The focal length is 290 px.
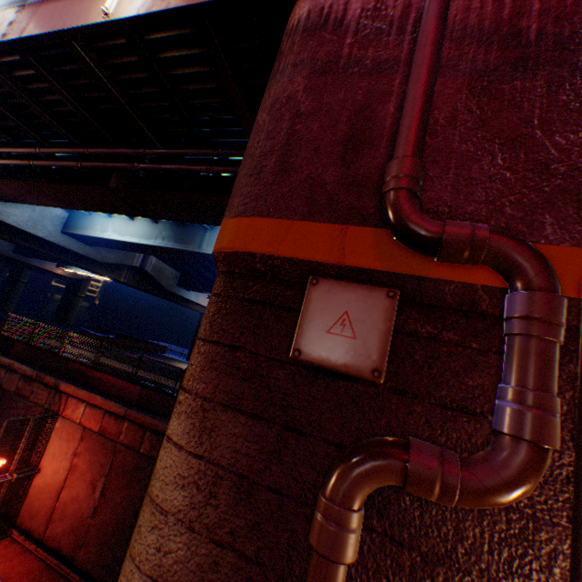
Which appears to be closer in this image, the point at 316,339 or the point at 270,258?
the point at 316,339

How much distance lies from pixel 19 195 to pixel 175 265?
47.9 ft

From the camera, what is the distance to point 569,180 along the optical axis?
1.85m

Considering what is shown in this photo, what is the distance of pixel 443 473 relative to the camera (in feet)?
4.58

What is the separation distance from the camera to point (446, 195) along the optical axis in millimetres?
2049

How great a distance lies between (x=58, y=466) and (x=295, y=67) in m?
17.6

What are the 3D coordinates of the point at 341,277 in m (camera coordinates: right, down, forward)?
(0.37, -0.10, 2.13)

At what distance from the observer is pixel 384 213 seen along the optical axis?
1950mm

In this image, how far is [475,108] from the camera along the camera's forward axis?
217cm

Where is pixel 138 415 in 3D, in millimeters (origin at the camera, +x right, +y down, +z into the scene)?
(-6428, 5239, 12281)

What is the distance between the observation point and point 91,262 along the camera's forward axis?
21.6 meters

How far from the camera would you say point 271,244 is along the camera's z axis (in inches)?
92.2

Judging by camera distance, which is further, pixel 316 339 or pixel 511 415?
pixel 316 339

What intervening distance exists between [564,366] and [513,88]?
1.97m

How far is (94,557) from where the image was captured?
11.3 meters

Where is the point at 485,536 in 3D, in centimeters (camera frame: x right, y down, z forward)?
(103, 130, 154)

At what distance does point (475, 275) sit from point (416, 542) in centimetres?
159

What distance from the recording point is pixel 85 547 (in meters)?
11.5

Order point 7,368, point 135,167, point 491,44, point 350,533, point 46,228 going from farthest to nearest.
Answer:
point 46,228, point 7,368, point 135,167, point 491,44, point 350,533

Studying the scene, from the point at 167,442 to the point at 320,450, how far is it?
1.22 metres

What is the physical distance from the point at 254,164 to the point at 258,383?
193 cm

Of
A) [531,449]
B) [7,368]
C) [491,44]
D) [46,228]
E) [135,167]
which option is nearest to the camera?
[531,449]
